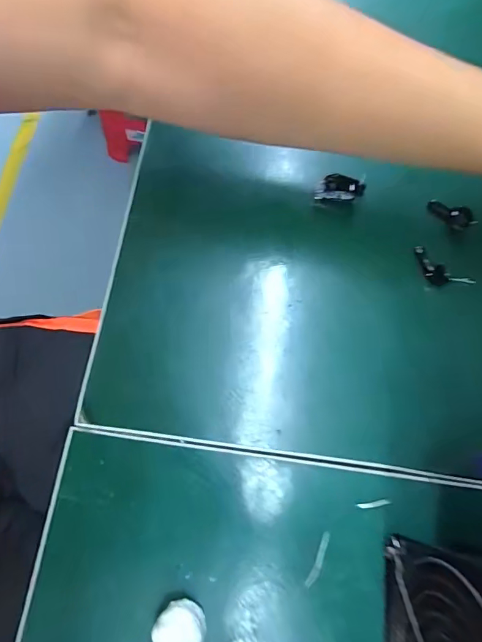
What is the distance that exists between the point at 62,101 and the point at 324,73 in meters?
0.14

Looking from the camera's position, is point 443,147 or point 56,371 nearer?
point 443,147

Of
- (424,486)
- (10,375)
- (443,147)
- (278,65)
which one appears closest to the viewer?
(278,65)

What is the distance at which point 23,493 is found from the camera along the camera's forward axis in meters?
0.39

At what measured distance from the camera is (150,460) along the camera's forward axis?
0.26 m

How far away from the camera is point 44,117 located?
124.6cm

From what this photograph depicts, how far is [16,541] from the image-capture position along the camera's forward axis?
374mm

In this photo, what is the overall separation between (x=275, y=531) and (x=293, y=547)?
0.040 ft

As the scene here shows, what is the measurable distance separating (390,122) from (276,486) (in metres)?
0.21

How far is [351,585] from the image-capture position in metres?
0.24

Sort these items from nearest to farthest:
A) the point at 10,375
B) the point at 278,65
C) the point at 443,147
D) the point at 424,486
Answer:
1. the point at 278,65
2. the point at 443,147
3. the point at 424,486
4. the point at 10,375

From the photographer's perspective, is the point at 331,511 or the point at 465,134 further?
the point at 331,511

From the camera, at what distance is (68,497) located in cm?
25.0

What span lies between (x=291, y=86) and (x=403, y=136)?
6.9 centimetres

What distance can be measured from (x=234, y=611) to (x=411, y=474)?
12.5cm

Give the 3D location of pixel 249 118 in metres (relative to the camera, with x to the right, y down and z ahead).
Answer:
(0.005, -0.117, 0.242)

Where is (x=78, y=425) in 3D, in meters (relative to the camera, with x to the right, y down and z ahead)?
(-0.098, 0.062, 0.261)

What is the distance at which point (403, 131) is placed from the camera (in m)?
0.23

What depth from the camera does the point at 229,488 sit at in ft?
0.84

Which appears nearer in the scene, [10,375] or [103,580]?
[103,580]

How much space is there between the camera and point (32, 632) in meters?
0.23

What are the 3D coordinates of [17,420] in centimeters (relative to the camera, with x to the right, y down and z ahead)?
(-19.6, 8.6, 37.7)

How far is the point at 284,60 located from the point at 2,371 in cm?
33.7
